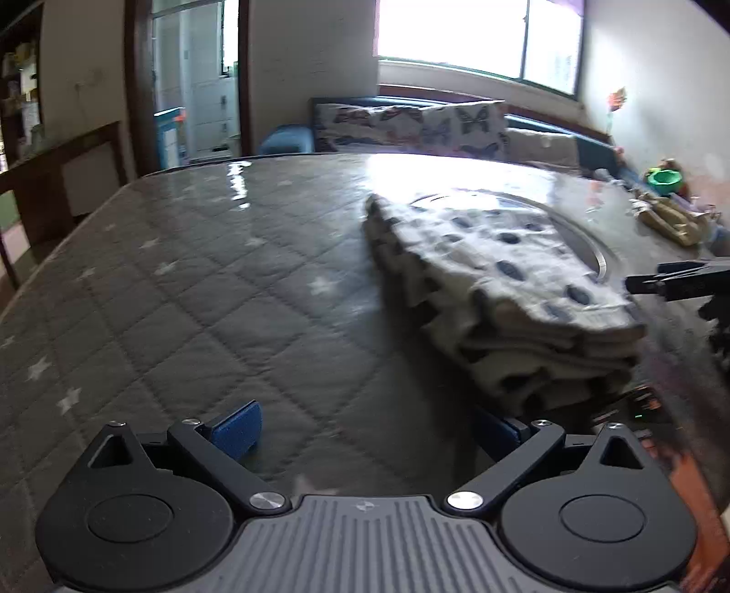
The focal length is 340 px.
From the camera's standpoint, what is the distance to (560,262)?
0.215m

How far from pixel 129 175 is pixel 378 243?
7.659 ft

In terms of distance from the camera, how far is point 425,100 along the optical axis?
1.742 m

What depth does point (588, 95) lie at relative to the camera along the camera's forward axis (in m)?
1.976

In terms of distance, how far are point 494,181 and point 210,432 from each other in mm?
548

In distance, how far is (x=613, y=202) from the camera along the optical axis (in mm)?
535

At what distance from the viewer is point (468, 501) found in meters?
0.061

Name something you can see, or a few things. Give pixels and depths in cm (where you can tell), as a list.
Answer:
- grey star-quilted table [182,296]: 22.6 cm
- green bowl [664,178]

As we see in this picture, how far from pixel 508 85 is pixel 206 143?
10.835 ft

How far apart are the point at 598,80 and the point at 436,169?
2875 mm

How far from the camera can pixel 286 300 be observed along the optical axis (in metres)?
0.226

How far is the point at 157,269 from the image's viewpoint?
253 millimetres

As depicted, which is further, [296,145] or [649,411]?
[296,145]

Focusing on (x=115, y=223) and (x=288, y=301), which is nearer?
(x=288, y=301)

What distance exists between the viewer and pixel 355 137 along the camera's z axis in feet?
5.172

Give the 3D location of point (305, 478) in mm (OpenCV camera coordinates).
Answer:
(-27, 68, 135)

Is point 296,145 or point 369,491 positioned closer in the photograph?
point 369,491

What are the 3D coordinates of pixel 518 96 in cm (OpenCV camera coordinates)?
(122.2, -181.9, 207.7)
